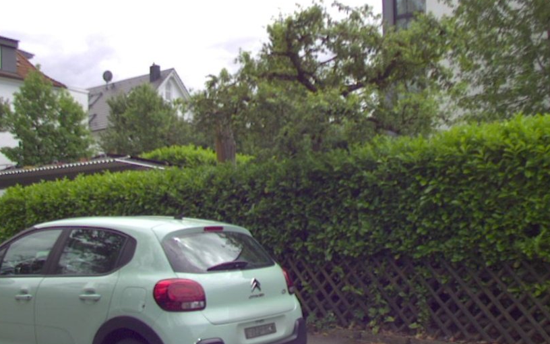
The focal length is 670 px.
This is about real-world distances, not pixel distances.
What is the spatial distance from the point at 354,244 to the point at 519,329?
6.33ft

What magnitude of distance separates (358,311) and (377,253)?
668 millimetres

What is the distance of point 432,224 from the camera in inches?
275

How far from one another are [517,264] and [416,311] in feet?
3.68

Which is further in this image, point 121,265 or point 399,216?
point 399,216

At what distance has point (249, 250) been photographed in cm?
570

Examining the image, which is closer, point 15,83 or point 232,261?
point 232,261

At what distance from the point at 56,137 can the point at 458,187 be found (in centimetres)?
2523

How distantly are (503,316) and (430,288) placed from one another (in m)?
0.79

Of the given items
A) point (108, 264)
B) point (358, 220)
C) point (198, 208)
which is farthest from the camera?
point (198, 208)

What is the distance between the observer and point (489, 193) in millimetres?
6662

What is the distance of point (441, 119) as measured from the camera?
817cm

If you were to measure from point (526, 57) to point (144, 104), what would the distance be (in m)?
26.8

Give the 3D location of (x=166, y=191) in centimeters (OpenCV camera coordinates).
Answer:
(-151, 27, 929)

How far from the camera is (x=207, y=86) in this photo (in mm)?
9628

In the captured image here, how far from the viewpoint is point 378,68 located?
9494 mm

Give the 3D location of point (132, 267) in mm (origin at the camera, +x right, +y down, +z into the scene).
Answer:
(-1039, 676, 4813)

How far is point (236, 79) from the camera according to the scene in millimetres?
9182

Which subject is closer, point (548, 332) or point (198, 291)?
point (198, 291)

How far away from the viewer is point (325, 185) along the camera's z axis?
7.87 meters

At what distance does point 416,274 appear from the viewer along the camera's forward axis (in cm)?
707

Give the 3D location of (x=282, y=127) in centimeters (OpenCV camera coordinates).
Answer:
(8, -60, 936)

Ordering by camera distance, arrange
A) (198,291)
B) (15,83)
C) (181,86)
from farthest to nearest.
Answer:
(181,86) > (15,83) > (198,291)
